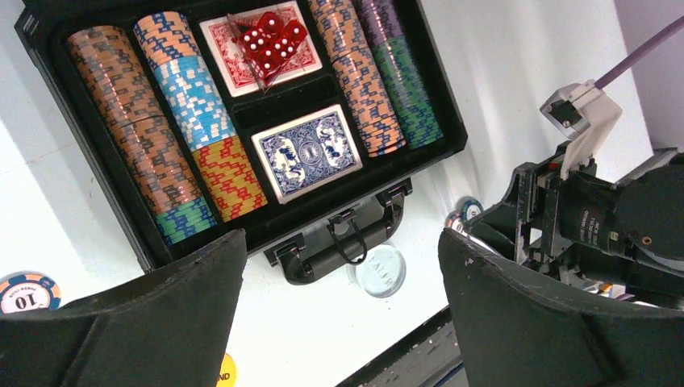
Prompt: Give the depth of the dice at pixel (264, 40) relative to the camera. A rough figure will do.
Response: From where the picture was taken, the dice at pixel (264, 40) is about 11 inches away.

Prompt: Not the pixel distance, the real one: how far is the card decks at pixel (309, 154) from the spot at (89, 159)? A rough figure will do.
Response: As the crow flies, the card decks at pixel (309, 154) to the spot at (89, 159) is 7 inches.

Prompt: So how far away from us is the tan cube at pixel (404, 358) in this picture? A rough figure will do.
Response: I don't see the tan cube anywhere in the frame.

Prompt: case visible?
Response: Yes

